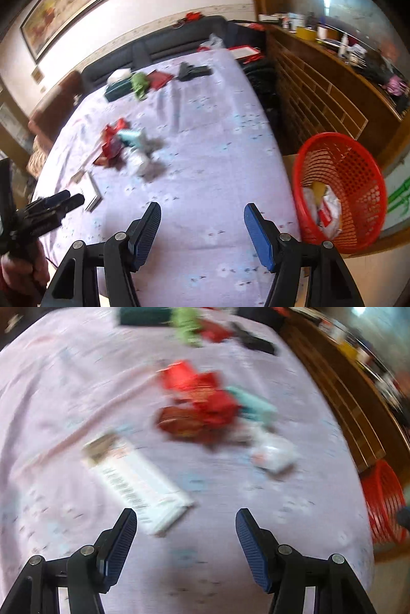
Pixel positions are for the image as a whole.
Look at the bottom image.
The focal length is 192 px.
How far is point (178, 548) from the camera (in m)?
0.176
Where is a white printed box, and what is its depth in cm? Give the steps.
Pixel: (138, 485)
Endpoints: (115, 499), (151, 463)
Size in the image = √((151 - 115)² + (499 - 463)²) = 51 px
Actual size ≈ 5.3 cm
Depth = focal length · actual size / size in the image = 192 · 5.3 / 51 = 20.0 cm
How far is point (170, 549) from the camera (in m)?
0.174
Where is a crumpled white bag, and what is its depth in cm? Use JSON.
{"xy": [273, 454], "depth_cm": 21.1}
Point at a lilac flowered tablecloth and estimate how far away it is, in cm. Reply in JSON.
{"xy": [31, 429], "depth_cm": 20.2}
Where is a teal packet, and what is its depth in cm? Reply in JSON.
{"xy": [253, 407], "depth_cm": 22.5}
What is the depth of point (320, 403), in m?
0.356
